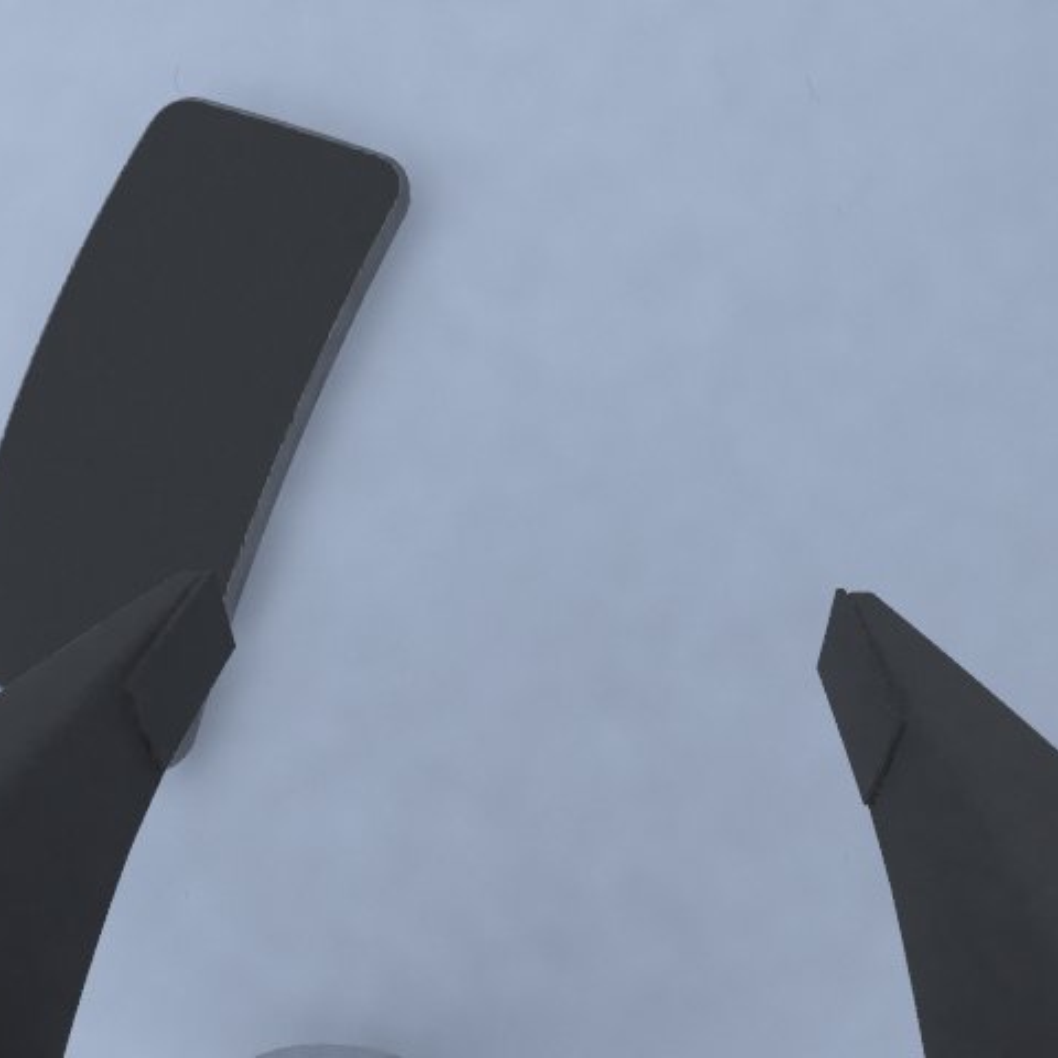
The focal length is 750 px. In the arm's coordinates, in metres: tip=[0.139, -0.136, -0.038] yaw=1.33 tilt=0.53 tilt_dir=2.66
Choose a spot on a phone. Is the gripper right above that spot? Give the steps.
Phone: pixel (173, 378)
Where the gripper would land: (505, 593)
Gap right in the picture ≈ -0.076 m
Gap up in the picture ≈ 0.046 m
Picture right, in the arm's axes = (cos(yaw), sin(yaw)) = (cos(1.33), sin(1.33)) = (0.238, 0.971)
Picture up, in the arm's axes = (-sin(yaw), cos(yaw)) = (-0.971, 0.238)
Move = gap right · picture right + gap up · picture up = -0.076 · (0.238, 0.971) + 0.046 · (-0.971, 0.238) = (-0.063, -0.063) m
Target = tip + move = (0.139, -0.136) + (-0.063, -0.063) = (0.076, -0.199) m
Length of the move = √((-0.063)² + (-0.063)²) = 0.089 m
Lined up (within 0.02 m)? 0.089 ≥ 0.02, so no
